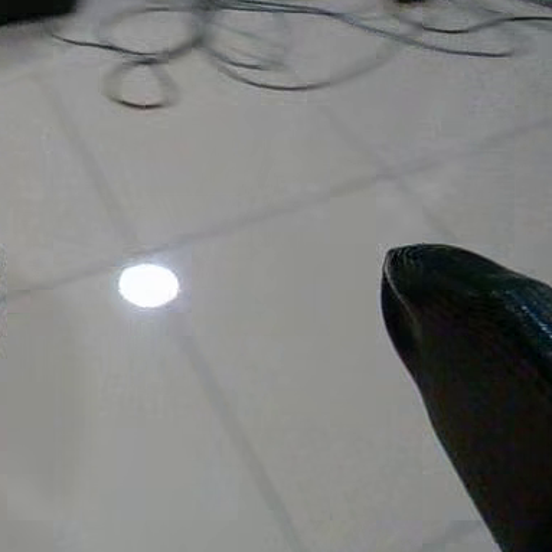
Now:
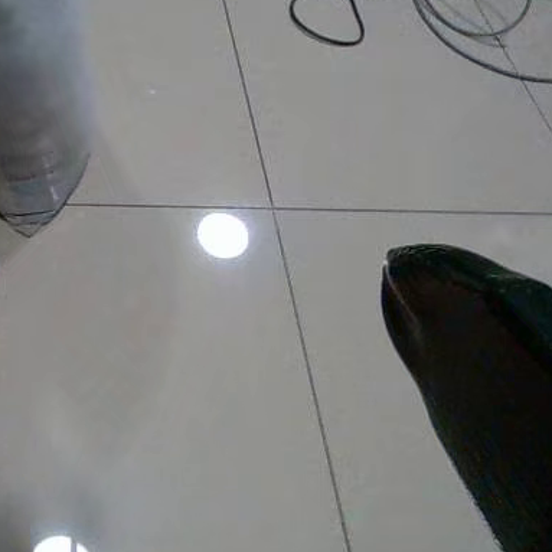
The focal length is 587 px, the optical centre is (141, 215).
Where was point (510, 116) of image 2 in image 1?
[305, 120]
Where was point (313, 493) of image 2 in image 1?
[238, 468]
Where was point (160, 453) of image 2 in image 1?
[108, 484]
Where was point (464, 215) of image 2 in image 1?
[292, 209]
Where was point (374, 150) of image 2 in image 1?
[208, 182]
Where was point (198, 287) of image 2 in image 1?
[100, 341]
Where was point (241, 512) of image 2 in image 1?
[186, 505]
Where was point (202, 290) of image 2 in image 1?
[105, 342]
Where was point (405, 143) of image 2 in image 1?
[231, 168]
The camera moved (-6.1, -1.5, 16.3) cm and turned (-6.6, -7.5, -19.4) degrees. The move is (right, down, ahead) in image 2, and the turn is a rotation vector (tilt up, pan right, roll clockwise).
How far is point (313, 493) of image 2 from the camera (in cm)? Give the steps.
In image 1: (238, 468)
Lens distortion: small
With the camera's turn undone = (238, 468) rotated by (6.6, 7.5, 19.4) degrees = (234, 426)
Shift in x = 234 - 313 = -79 px
Pixels from centre = 234 - 141 = 93 px
Depth = (focal length * move right - pixels from centre * move ahead) / shift = (587 * (-6.1) - 93 * 16.3) / (-79) = (-3580.7 - 1515.9) / (-79) = -5096.6 / (-79) = 64.5 cm
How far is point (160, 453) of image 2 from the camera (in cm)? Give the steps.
In image 1: (108, 484)
Lens distortion: small
With the camera's turn undone = (108, 484) rotated by (6.6, 7.5, 19.4) degrees = (111, 393)
Shift in y = 393 - 453 = -60 px
Pixels from centre = 393 - 215 = 178 px
Depth = (focal length * move down - pixels from centre * move ahead) / shift = (587 * (-1.5) - 178 * 16.3) / (-60) = (-880.5 - 2901.4) / (-60) = -3781.9 / (-60) = 63.0 cm
